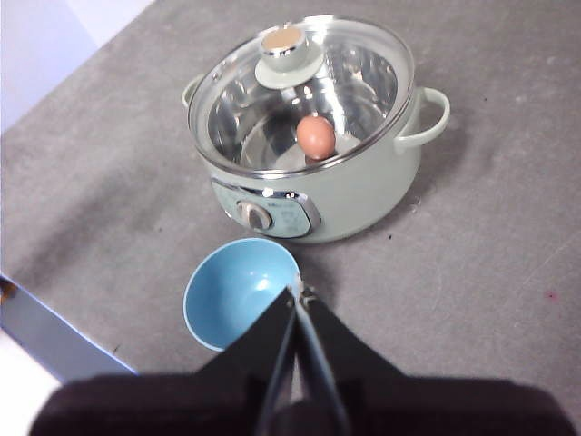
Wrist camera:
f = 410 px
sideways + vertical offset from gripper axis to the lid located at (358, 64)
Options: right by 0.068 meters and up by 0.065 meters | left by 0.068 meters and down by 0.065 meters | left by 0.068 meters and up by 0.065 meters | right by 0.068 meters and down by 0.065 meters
right by 0.068 meters and up by 0.065 meters

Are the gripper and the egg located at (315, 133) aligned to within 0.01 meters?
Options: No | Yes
No

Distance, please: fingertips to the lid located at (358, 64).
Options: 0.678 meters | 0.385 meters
0.385 meters

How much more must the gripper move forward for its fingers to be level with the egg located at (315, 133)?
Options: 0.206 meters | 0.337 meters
0.337 meters

